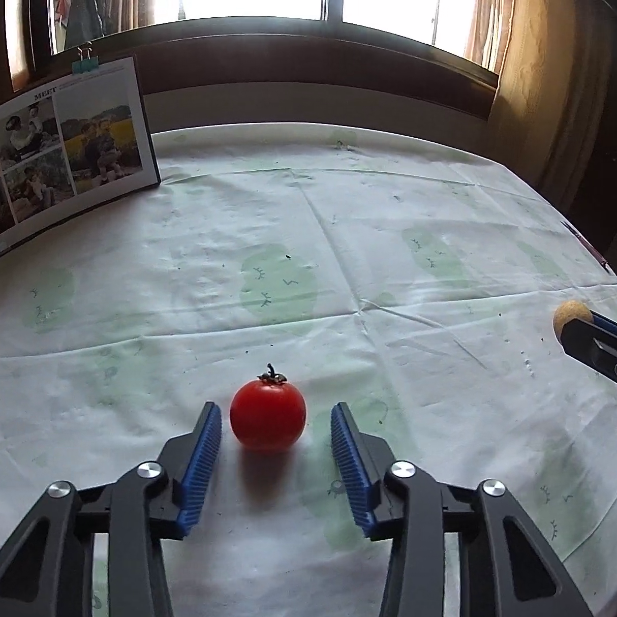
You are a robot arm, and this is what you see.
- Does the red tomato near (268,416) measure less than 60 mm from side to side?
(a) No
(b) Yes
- b
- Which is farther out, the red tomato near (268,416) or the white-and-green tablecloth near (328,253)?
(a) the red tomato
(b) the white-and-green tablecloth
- b
